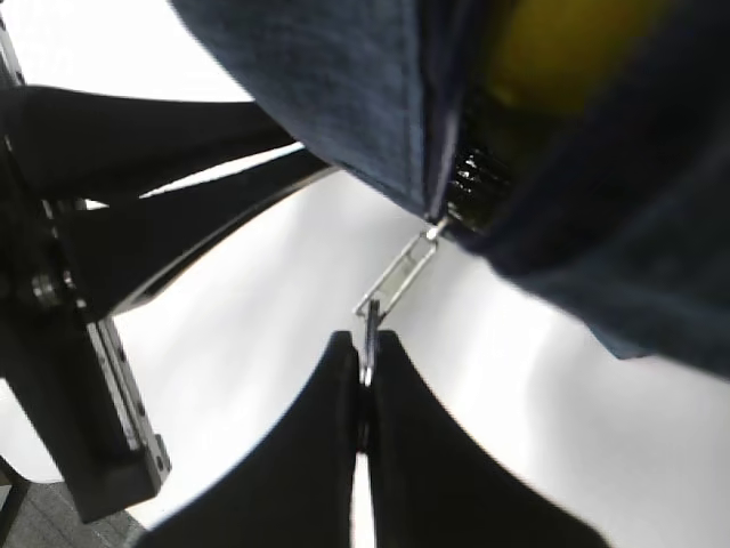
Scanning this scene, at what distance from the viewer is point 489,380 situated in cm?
21.7

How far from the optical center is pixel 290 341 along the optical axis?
0.262 meters

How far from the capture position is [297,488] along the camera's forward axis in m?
0.066

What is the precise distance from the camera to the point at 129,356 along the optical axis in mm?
308

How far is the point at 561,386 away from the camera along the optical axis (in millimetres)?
205

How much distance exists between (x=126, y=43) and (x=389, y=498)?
0.371 m

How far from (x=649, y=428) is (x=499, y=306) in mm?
65

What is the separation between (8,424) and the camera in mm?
343

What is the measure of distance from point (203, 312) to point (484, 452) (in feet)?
0.776

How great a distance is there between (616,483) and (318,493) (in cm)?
16.3

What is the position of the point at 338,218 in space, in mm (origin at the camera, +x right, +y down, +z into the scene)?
(-14, -16, 264)

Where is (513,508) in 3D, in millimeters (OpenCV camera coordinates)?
(16, 28, 62)

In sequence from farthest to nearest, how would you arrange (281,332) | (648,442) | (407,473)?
1. (281,332)
2. (648,442)
3. (407,473)

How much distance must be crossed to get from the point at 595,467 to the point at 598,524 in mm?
18

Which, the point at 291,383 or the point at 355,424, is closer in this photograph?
the point at 355,424

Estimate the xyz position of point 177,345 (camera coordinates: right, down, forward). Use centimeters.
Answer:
(-9.9, 4.8, 29.4)

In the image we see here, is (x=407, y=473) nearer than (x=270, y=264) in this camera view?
Yes

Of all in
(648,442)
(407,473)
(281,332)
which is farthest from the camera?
(281,332)

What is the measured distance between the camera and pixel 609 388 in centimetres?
19.8

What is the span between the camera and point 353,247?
10.11 inches

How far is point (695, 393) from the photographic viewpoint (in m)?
0.186

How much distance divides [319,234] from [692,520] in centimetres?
18.0

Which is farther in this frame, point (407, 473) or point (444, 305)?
point (444, 305)
